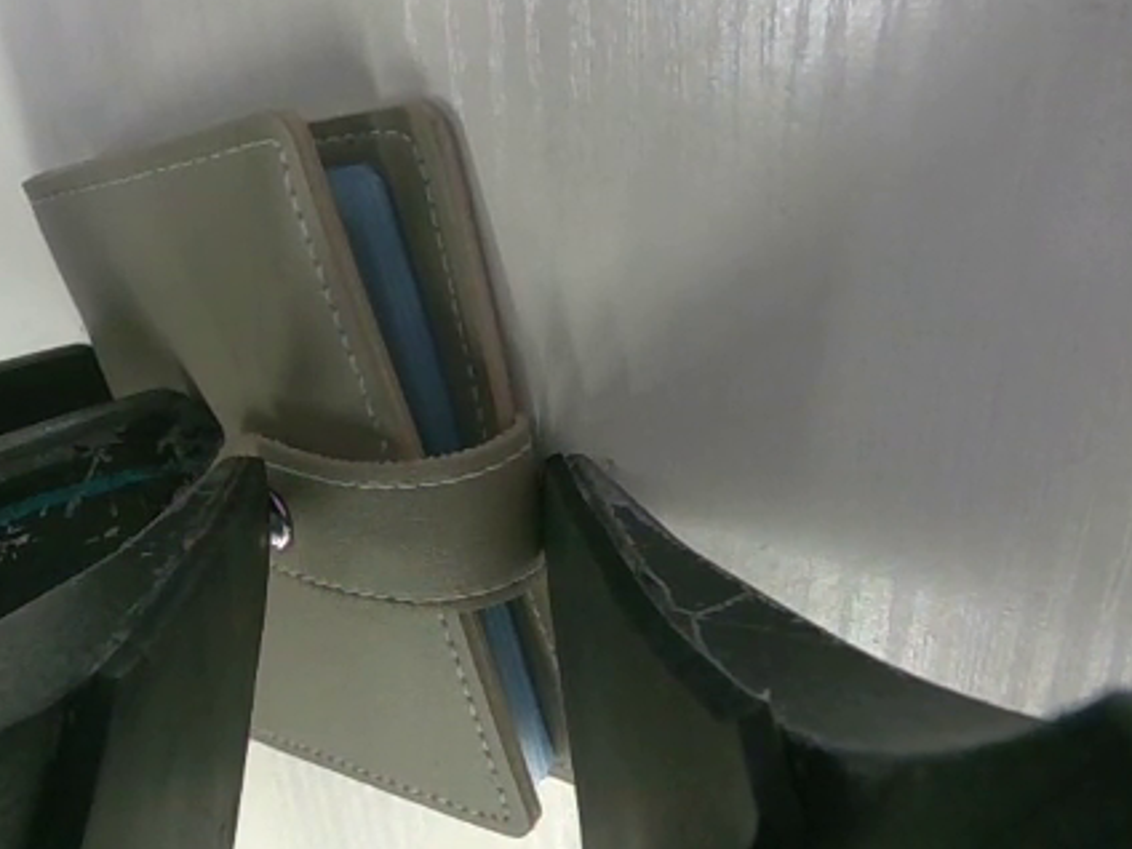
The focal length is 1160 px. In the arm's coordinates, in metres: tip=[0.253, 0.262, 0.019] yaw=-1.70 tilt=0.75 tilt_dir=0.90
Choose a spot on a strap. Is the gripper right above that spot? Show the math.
Strap: at (423, 516)
Where the gripper would land: (403, 475)
Error right in the image ≈ 0.008 m
Error up in the image ≈ 0.001 m
Image right, in the arm's axes = (cos(yaw), sin(yaw)) = (cos(-1.70), sin(-1.70)) = (-0.129, -0.992)
Image up, in the arm's axes = (-sin(yaw), cos(yaw)) = (0.992, -0.129)
Move = error right × image right + error up × image up = 0.008 × (-0.129, -0.992) + 0.001 × (0.992, -0.129) = (0.000, -0.008) m
Target = tip + move = (0.253, 0.262) + (0.000, -0.008) = (0.253, 0.254) m
Distance to move = √(0.000² + (-0.008)²) = 0.008 m
Lined up (within 0.02 m)? 0.008 < 0.02, so yes
